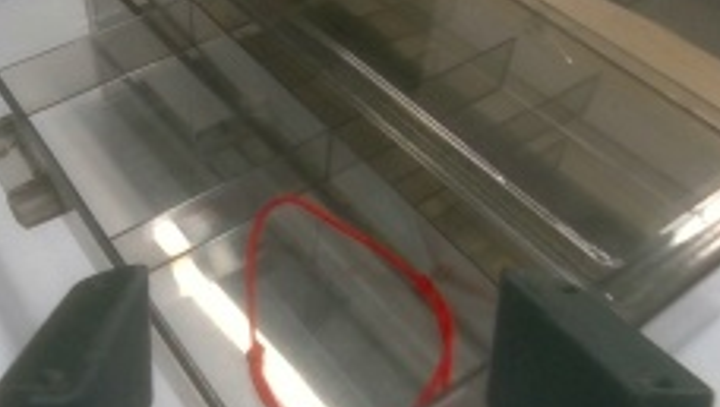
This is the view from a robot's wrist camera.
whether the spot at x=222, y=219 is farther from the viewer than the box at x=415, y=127 yes
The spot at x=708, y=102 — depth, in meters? It's 0.212 meters away.
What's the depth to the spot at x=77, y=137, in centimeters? It's roughly 28.7 centimeters from the lens.
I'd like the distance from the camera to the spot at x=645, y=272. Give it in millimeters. I'd estimate 134 millimeters.
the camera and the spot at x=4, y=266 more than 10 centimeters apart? yes
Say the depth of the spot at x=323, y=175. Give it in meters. Its depth is about 0.186 meters.
